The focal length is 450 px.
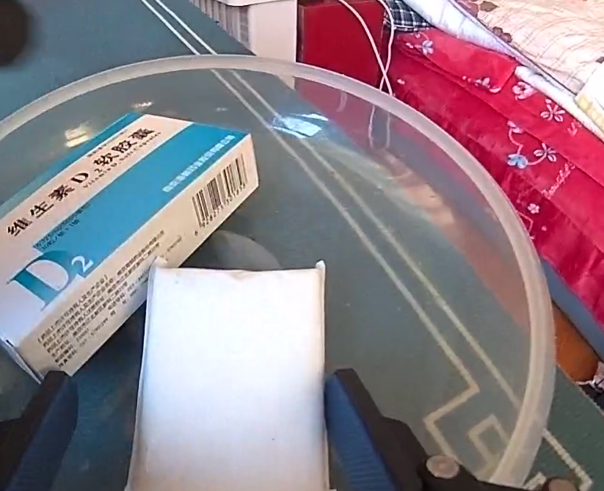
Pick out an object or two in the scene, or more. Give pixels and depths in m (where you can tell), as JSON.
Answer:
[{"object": "white packet", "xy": [234, 391], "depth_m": 0.116}, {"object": "green counter", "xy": [76, 9], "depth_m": 0.361}, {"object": "blue-and-white box", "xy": [98, 237], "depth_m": 0.126}, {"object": "clear bowl", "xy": [531, 274]}]

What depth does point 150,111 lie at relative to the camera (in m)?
0.193

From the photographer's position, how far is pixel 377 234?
19.0cm

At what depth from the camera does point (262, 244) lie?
0.590 ft

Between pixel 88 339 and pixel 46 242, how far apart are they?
0.113 feet

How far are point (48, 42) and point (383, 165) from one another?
29.7cm

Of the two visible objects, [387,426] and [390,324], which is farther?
[390,324]

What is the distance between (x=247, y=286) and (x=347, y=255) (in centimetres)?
6.1

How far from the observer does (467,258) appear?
0.175 meters

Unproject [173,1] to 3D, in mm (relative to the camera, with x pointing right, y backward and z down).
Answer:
(-111, -375, -237)

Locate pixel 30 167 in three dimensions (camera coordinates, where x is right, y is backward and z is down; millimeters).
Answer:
(-112, -162, -34)

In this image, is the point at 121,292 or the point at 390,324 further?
the point at 390,324

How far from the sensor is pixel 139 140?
0.536 feet

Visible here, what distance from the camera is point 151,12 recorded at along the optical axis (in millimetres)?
353

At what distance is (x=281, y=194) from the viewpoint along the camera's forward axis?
0.651 feet

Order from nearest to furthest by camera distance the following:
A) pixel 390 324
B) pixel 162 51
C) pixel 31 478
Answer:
pixel 31 478 → pixel 390 324 → pixel 162 51

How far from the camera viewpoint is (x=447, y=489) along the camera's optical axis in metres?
0.071

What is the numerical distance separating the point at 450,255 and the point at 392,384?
61 mm
